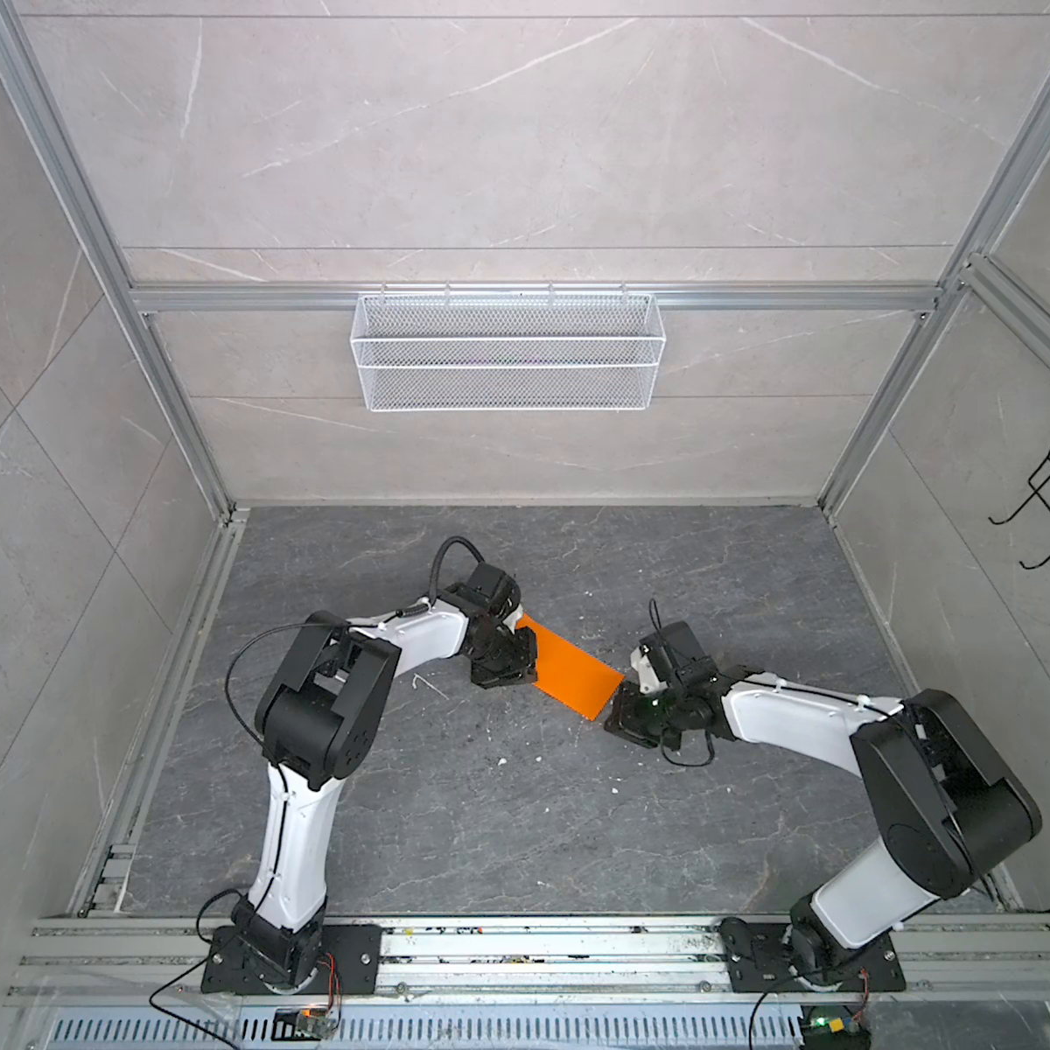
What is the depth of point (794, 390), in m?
1.092
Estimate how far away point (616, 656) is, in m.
1.019
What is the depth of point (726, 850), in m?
0.835
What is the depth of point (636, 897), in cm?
79.9
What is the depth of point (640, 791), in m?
0.885
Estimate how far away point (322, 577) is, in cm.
112.2
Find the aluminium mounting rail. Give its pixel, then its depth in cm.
(95, 956), 76.3 cm
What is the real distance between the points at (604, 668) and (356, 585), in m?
0.446
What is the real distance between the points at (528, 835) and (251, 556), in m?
0.686
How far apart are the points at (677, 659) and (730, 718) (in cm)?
10.3
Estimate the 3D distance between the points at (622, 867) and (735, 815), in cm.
17.4
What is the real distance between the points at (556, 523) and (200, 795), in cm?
73.3
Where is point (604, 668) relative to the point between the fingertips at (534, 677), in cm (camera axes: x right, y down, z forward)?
11.2, -1.0, 2.0
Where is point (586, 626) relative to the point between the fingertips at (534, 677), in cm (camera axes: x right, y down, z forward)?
9.0, -7.2, 6.4
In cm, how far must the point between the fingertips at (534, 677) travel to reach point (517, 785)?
17.0
